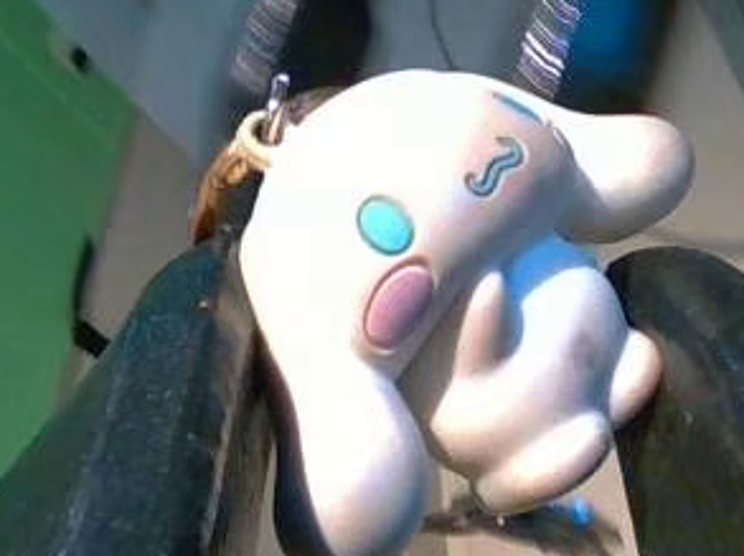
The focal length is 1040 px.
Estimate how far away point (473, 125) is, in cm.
8.9
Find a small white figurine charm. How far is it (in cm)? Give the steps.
Pixel: (438, 316)
Endpoints: (413, 534), (487, 81)
Size in pixels = sqrt((487 - 413)^2 + (534 - 81)^2) = 459 px
Real size: about 4.0 cm
Distance from the camera = focal length * real size / size in pixels = 1040 * 4.0 / 459 = 9.1 cm
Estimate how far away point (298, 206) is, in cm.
8.6
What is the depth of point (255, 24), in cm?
16.8
